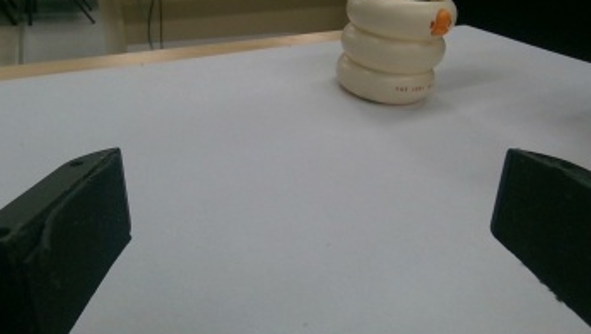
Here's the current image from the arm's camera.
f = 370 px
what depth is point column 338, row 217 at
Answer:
235 mm.
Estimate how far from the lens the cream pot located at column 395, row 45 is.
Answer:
342 mm.
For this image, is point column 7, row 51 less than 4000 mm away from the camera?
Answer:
Yes.
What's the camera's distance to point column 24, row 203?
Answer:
62 mm.
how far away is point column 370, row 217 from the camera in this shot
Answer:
239 mm.
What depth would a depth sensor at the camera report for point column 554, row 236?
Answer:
82 mm.
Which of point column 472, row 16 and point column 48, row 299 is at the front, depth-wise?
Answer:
Point column 48, row 299.
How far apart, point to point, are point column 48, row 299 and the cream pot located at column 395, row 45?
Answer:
340 mm.
